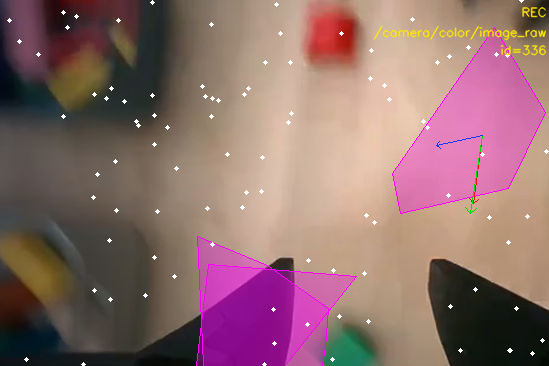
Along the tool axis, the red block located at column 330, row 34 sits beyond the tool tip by 19 cm.
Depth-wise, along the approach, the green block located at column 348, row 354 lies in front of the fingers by 12 cm.
